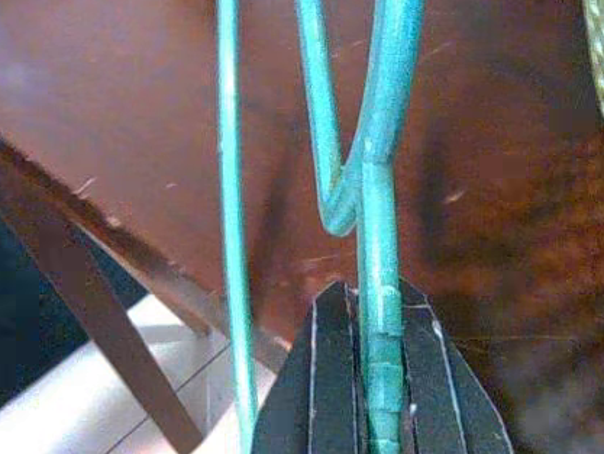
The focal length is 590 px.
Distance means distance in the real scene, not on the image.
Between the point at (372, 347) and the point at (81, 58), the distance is 9.0 inches.
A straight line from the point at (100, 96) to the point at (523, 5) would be 7.3 inches long.
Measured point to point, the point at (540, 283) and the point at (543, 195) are 1.3 inches apart.
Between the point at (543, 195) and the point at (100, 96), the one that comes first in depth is the point at (543, 195).
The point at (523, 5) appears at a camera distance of 10.0 inches.
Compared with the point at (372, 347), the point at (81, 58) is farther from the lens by 7.1 inches.
